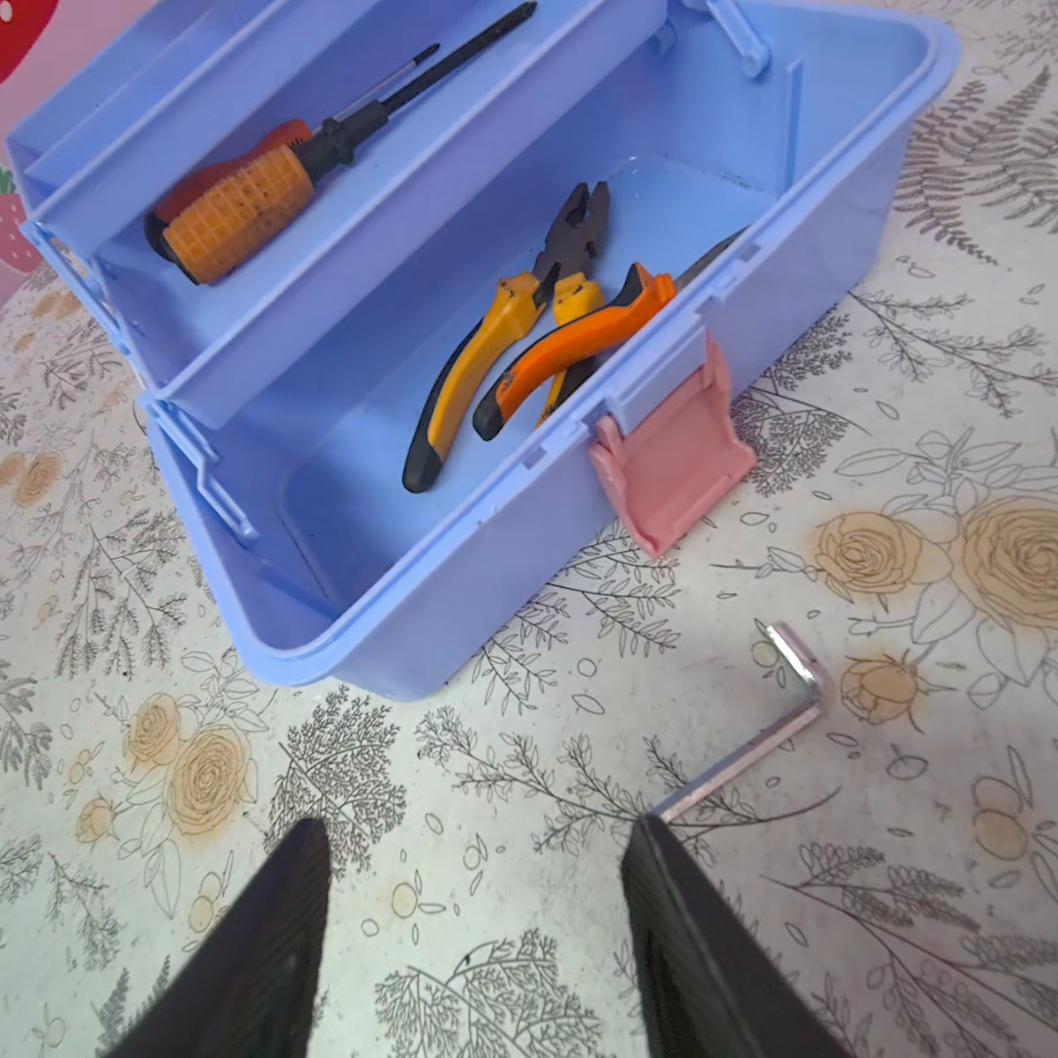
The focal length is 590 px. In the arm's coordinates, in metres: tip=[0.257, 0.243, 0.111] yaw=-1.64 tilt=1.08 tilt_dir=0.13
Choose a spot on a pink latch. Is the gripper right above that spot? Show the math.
Pink latch: pixel (672, 468)
Going straight down, the gripper lands at: (592, 884)
Offset right in the picture: about 0.046 m
Offset up in the picture: about 0.107 m
Picture right, in the arm's axes = (cos(yaw), sin(yaw)) = (cos(-1.64), sin(-1.64)) = (-0.069, -0.998)
Picture up, in the arm's axes = (-sin(yaw), cos(yaw)) = (0.998, -0.069)
Move = offset right * picture right + offset up * picture up = 0.046 * (-0.069, -0.998) + 0.107 * (0.998, -0.069) = (0.104, -0.053) m
New position = tip + move = (0.257, 0.243) + (0.104, -0.053) = (0.361, 0.190) m
Distance to move = sqrt(0.104^2 + (-0.053)^2) = 0.117 m
Lined up (within 0.02 m)? 0.117 >= 0.02, so no
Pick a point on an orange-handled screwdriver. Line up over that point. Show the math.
Orange-handled screwdriver: pixel (254, 204)
Going straight down, the gripper lands at: (592, 884)
Offset right in the picture: about -0.092 m
Offset up in the picture: about 0.221 m
Picture right, in the arm's axes = (cos(yaw), sin(yaw)) = (cos(-1.64), sin(-1.64)) = (-0.069, -0.998)
Picture up, in the arm's axes = (-sin(yaw), cos(yaw)) = (0.998, -0.069)
Move = offset right * picture right + offset up * picture up = -0.092 * (-0.069, -0.998) + 0.221 * (0.998, -0.069) = (0.227, 0.077) m
New position = tip + move = (0.257, 0.243) + (0.227, 0.077) = (0.484, 0.320) m
Distance to move = sqrt(0.227^2 + 0.077^2) = 0.240 m
Already lined up (within 0.02 m)? 0.240 >= 0.02, so no
